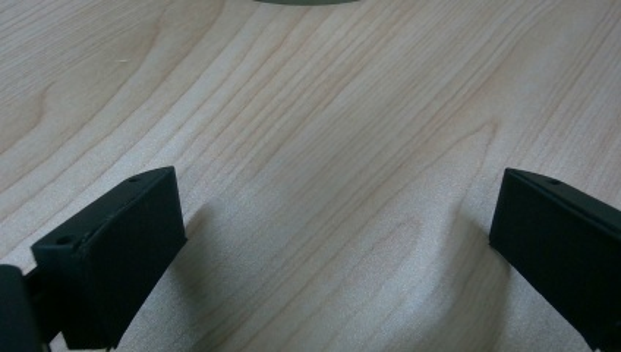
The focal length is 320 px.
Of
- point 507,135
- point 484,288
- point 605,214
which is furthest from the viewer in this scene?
point 507,135

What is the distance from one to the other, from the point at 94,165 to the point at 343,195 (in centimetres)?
8.4

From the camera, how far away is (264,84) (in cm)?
12.0

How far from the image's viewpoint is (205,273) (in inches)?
3.65

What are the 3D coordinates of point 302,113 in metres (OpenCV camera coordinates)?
(-0.003, -0.023, 0.115)

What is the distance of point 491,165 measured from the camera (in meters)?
0.107

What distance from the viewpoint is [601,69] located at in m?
0.124

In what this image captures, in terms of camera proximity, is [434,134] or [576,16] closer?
[434,134]

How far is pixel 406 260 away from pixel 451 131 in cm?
5.0

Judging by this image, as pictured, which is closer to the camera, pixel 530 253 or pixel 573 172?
pixel 530 253

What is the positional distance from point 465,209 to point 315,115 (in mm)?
59

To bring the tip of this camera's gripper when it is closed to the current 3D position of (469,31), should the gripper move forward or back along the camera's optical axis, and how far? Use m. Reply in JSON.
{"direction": "forward", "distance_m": 0.018}

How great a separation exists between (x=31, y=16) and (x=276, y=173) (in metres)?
0.130

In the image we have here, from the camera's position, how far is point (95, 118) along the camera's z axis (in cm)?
11.4

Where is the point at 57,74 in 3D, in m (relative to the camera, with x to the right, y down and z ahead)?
(-0.098, -0.040, 0.122)

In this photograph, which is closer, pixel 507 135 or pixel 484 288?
pixel 484 288

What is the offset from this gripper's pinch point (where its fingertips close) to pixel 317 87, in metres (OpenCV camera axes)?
(-0.007, -0.041, 0.006)

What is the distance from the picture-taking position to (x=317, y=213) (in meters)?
0.100

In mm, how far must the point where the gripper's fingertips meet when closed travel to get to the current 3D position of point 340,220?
16

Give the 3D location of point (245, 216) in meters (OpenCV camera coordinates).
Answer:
(-0.020, 0.013, 0.100)

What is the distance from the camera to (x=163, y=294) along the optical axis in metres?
0.090

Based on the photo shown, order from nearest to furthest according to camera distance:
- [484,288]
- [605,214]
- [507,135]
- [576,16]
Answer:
[605,214] → [484,288] → [507,135] → [576,16]

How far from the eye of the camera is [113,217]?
0.061m

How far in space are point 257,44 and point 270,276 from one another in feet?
0.297

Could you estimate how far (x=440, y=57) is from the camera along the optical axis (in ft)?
0.413

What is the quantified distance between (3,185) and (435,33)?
168 mm

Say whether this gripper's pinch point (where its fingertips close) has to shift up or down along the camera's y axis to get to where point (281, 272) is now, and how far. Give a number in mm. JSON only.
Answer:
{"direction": "down", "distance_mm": 20}
